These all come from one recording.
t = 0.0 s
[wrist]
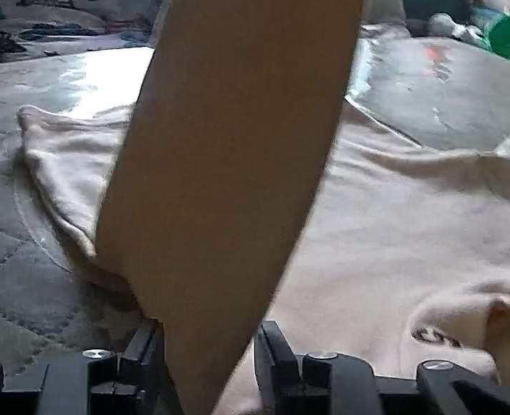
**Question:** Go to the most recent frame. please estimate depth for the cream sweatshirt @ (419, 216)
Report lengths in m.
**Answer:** 0.321 meters

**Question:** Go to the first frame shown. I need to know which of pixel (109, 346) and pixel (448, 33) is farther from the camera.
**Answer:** pixel (448, 33)

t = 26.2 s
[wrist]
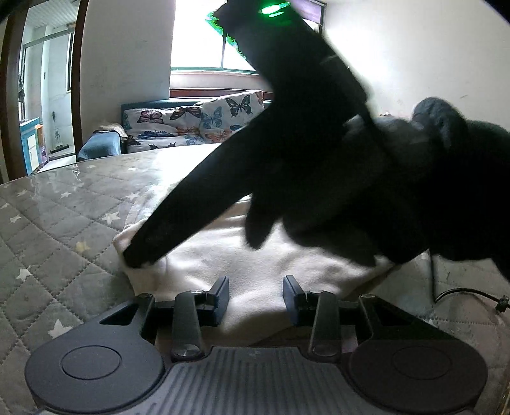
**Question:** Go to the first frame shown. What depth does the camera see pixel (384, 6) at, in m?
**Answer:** 2.222 meters

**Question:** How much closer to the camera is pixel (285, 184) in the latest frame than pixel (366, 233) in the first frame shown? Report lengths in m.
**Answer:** 0.190 meters

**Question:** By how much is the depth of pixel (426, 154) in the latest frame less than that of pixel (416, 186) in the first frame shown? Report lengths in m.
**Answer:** 0.253 meters

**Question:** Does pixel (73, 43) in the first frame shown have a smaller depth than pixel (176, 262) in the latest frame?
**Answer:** no

